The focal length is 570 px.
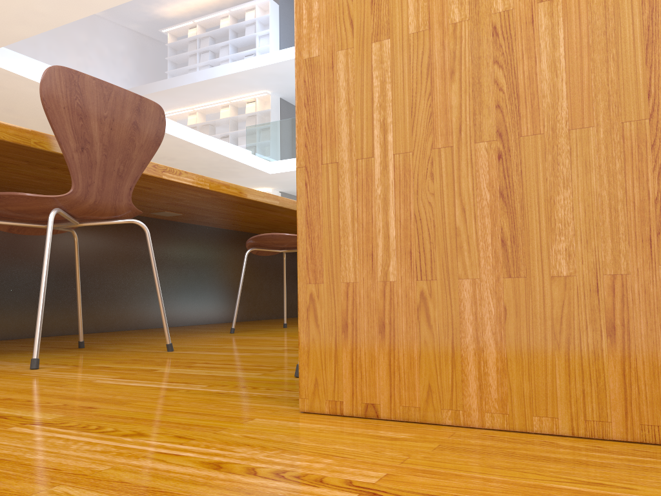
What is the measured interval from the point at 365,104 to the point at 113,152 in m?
0.97

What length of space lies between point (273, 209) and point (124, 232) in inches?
28.4

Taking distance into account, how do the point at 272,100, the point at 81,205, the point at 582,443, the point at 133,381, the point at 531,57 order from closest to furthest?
1. the point at 582,443
2. the point at 531,57
3. the point at 133,381
4. the point at 81,205
5. the point at 272,100

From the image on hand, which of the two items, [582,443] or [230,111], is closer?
[582,443]

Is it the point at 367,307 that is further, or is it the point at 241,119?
the point at 241,119

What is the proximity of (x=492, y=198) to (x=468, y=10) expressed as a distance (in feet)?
0.72

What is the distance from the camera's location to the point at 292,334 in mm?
2240

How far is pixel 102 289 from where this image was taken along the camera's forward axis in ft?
8.53

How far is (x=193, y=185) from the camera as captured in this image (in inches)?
82.9

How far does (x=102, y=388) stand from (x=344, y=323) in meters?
0.49

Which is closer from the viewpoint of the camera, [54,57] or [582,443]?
[582,443]

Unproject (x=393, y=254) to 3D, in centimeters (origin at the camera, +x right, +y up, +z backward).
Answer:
(7, -1, -67)

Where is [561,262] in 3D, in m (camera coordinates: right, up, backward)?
(0.24, -0.01, -0.58)

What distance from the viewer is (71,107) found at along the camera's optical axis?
1357 mm

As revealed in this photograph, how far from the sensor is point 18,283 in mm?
2246

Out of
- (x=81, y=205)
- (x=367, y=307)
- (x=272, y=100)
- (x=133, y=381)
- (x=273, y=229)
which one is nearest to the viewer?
(x=367, y=307)

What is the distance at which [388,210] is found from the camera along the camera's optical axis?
0.68 metres

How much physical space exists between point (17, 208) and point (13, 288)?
1004mm

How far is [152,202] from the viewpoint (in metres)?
2.44

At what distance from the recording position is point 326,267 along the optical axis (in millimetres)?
713

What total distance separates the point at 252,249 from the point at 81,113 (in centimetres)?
113

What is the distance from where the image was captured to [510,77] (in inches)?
24.5

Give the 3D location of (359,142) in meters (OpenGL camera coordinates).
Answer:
(0.04, 0.13, -0.70)
